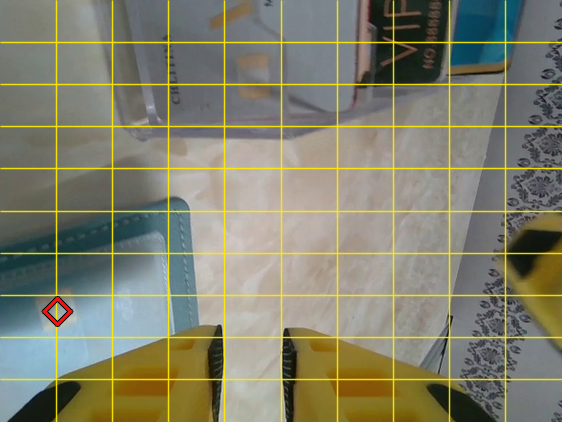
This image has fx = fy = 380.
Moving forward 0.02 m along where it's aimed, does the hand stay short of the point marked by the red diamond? no
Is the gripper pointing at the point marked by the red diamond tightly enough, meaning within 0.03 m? no
